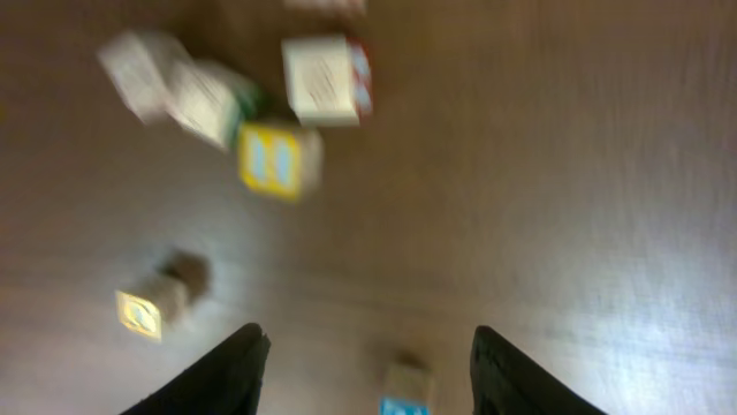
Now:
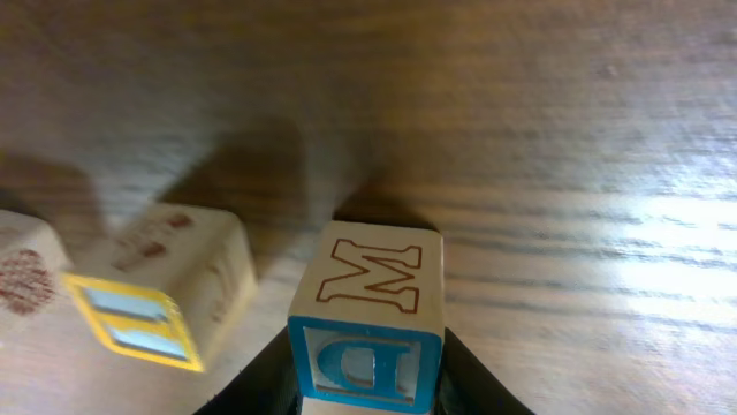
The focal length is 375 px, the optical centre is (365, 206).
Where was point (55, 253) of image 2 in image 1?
[182, 297]
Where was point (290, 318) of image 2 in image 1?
moved
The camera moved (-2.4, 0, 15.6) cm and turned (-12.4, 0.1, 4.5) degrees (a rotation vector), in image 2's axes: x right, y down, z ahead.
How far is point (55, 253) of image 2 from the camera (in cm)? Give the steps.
Same point in image 1: (182, 297)
Lens distortion: small
Corrected for the turn = (182, 297) rotated by (12.4, -0.1, -4.5) degrees = (191, 228)
Parallax in x = 191 - 55 = 136 px
Pixels from centre = 191 - 365 = -174 px
Depth = (focal length × move right - pixels from centre × move ahead) / parallax = (375 × (-2.4) - (-174) × 15.6) / 136 = (-900 - (-2714.4)) / 136 = 1814.4 / 136 = 13.3 cm
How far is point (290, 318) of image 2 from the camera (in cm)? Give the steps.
Same point in image 1: it moved, so can't triangulate
Depth by eye ≈ 7.4 cm
